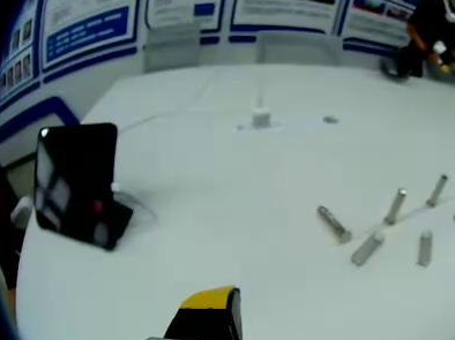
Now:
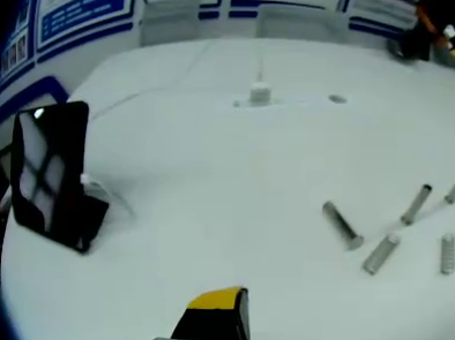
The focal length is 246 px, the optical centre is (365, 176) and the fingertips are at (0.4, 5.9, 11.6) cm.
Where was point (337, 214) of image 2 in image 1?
[329, 215]
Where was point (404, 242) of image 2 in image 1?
[388, 240]
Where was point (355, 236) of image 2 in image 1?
[344, 232]
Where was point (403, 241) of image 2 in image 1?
[387, 239]
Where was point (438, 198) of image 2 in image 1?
[418, 202]
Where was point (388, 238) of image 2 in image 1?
[374, 235]
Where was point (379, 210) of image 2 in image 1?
[366, 209]
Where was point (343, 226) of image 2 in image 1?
[334, 225]
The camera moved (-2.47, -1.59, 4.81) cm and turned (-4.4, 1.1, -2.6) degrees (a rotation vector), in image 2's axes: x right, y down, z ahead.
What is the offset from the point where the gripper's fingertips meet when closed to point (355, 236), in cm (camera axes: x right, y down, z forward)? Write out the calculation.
Same point in image 1: (344, 232)
Lens distortion: small
Corrected for the turn = (344, 232) rotated by (4.4, -1.1, 2.6) degrees = (338, 211)
Parallax in y = 211 - 236 = -25 px
Pixels from centre = 211 - 176 = 35 px
Depth = (focal length · move down - pixels from centre · move ahead) / parallax = (246 · (-1.59) - 35 · 4.81) / (-25) = (-391.14 - 168.35) / (-25) = -559.49 / (-25) = 22.4 cm
Right of the camera ≈ -1.0 cm
Down from the camera ≈ 5.6 cm
From the fingertips = (right, down, depth) - fingertips = (-1.0, 5.6, 22.4) - (0.4, 5.9, 11.6) = (-1.4, -0.3, 10.8) cm
If I closed now, would that point be between the fingertips? no
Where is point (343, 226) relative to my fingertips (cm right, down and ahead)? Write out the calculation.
Same point in image 1: (334, 225)
Lens distortion: small
Corrected for the turn = (334, 225) rotated by (4.4, -1.1, 2.6) degrees = (328, 204)
Parallax in y = 204 - 226 = -22 px
Pixels from centre = 204 - 176 = 28 px
Depth = (focal length · move down - pixels from centre · move ahead) / parallax = (246 · (-1.59) - 28 · 4.81) / (-22) = (-391.14 - 134.68) / (-22) = -525.82 / (-22) = 23.9 cm
Right of the camera ≈ -2.2 cm
Down from the camera ≈ 5.0 cm
From the fingertips = (right, down, depth) - fingertips = (-2.2, 5.0, 23.9) - (0.4, 5.9, 11.6) = (-2.6, -0.9, 12.3) cm
If I closed now, would that point be between the fingertips? no
